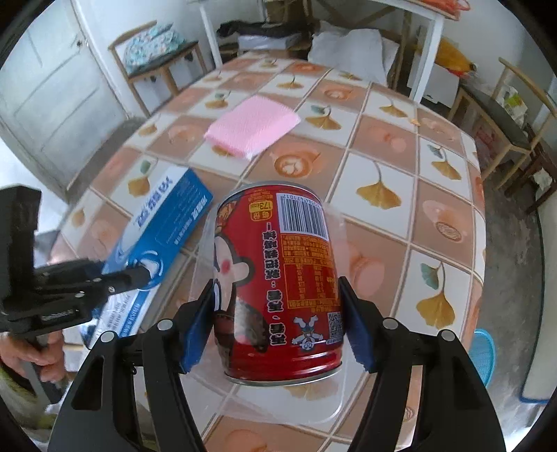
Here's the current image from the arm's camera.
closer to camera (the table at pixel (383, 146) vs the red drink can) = red drink can
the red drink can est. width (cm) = 5.5
